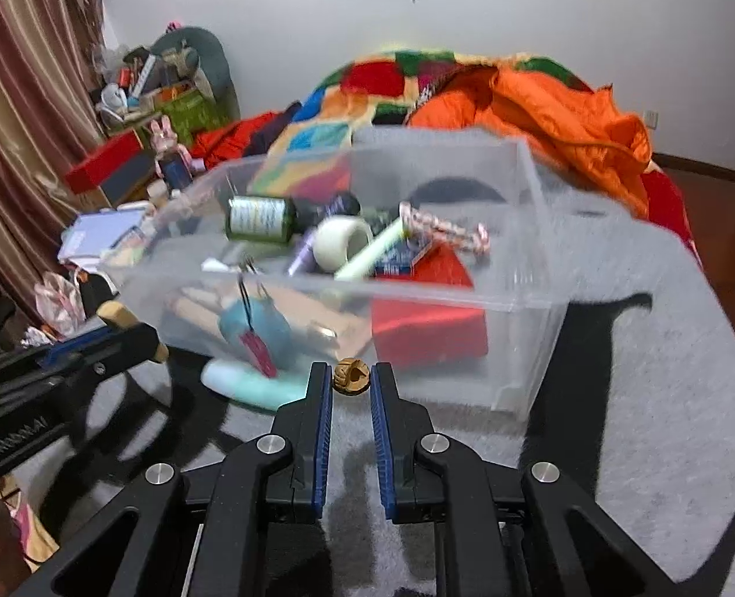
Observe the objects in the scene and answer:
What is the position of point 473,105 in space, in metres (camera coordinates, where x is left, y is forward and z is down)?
(-0.163, 0.470, -0.287)

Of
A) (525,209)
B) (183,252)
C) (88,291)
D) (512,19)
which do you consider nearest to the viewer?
(525,209)

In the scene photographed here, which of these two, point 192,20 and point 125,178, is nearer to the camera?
point 125,178

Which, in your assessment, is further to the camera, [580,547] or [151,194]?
[151,194]

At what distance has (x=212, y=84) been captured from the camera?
1.462 meters

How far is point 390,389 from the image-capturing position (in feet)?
0.341

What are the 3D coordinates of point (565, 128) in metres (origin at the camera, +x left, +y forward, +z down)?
(-0.252, 0.365, -0.208)

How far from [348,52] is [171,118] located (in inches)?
35.33

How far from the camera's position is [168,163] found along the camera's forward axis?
3.336 feet

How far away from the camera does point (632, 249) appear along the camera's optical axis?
215mm

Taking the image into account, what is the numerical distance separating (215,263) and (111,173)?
109.4 centimetres

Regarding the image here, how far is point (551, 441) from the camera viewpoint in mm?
141

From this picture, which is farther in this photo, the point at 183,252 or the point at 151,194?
the point at 151,194

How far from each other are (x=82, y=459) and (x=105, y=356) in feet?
0.343

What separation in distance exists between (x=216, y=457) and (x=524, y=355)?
151 mm

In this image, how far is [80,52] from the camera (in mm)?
1148

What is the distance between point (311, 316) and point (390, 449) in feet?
0.254

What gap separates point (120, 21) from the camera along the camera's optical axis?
1.272 metres

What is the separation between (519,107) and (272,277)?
42.2 centimetres

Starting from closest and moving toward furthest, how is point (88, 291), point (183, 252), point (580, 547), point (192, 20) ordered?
point (580, 547)
point (183, 252)
point (88, 291)
point (192, 20)

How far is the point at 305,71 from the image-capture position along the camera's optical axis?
1536mm

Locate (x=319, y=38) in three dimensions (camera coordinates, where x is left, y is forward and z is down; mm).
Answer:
(214, 1388, -1248)

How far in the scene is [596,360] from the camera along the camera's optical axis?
163 millimetres
